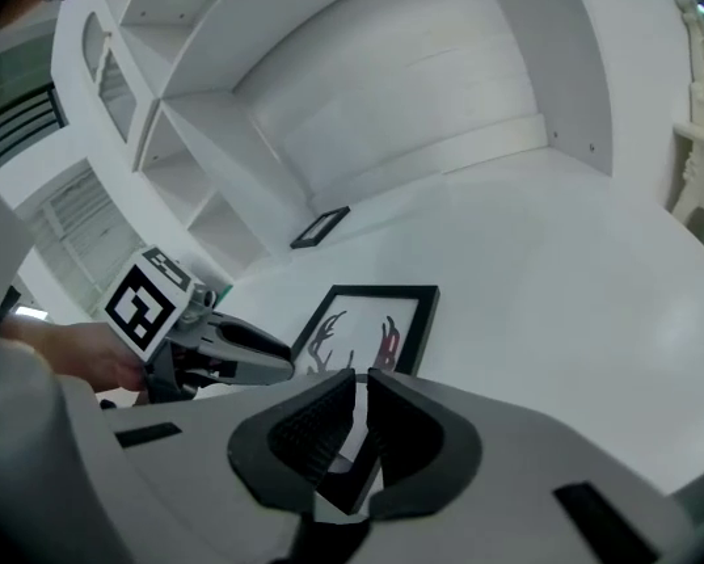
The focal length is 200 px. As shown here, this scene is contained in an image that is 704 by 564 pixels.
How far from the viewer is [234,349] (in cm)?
17.3

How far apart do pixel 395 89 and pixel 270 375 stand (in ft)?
1.926

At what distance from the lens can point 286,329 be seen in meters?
0.295

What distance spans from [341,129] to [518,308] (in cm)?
53.9

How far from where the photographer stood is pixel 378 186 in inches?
19.73

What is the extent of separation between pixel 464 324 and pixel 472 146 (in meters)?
0.449

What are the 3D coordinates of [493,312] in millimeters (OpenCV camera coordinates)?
(127, 29, 155)

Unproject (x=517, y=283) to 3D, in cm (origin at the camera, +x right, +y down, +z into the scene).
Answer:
(16.0, 0.4, 15.8)

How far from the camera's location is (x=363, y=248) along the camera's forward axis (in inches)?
13.72

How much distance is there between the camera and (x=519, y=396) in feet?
0.335

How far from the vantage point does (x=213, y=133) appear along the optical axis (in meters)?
0.341

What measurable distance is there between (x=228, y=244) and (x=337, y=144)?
48.2 cm

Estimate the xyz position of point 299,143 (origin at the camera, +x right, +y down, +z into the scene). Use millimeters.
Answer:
(-153, -393, 482)

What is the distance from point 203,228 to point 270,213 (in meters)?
0.277

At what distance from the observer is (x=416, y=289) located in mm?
215

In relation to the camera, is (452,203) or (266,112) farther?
(266,112)

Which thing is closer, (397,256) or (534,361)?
(534,361)

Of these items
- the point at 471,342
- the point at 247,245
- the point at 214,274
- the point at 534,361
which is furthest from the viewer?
the point at 214,274

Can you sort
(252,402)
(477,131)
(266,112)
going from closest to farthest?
1. (252,402)
2. (477,131)
3. (266,112)

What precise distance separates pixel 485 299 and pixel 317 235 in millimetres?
386

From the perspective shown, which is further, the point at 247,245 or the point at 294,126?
the point at 247,245

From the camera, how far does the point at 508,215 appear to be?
0.729ft

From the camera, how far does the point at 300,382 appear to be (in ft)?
0.315
